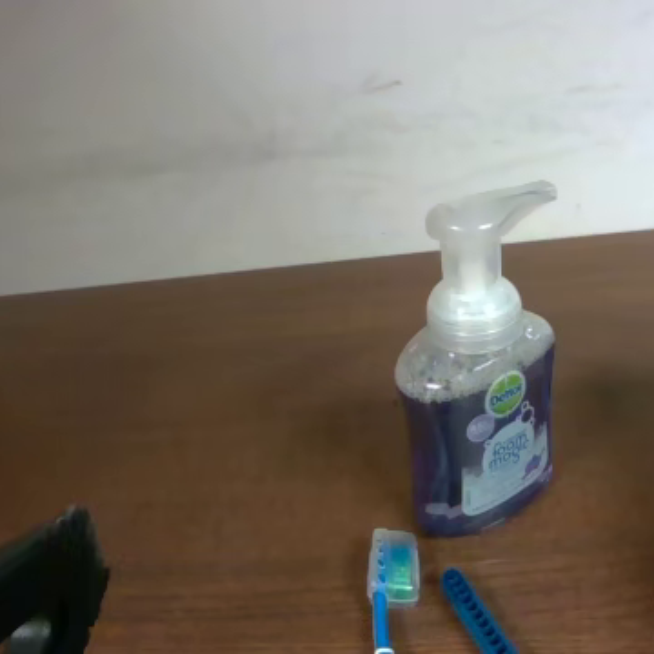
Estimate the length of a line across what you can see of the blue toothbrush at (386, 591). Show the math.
Physical span ≈ 2.4 cm
Endpoints: (367, 591), (418, 591)
Span in pixels = 418 − 367 = 51 px
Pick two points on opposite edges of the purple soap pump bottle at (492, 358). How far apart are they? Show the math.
Physical span ≈ 7.0 cm
Endpoints: (400, 357), (551, 359)
Span in pixels = √((551 − 400)² + (359 − 357)²) = 151 px
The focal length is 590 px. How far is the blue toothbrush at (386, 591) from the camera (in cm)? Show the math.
Distance = focal length × physical span / span in pixels = 590 × 2.4 / 51 = 27.8 cm
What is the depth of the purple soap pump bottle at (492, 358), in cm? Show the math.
Distance = focal length × physical span / span in pixels = 590 × 7.0 / 151 = 27.4 cm
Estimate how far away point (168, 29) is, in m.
0.53
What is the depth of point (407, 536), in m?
0.30
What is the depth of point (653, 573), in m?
0.27
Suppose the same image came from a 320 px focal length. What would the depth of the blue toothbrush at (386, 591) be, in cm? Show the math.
Distance = focal length × physical span / span in pixels = 320 × 2.4 / 51 = 15.1 cm
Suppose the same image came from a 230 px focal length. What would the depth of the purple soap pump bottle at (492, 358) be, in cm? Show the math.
Distance = focal length × physical span / span in pixels = 230 × 7.0 / 151 = 10.7 cm
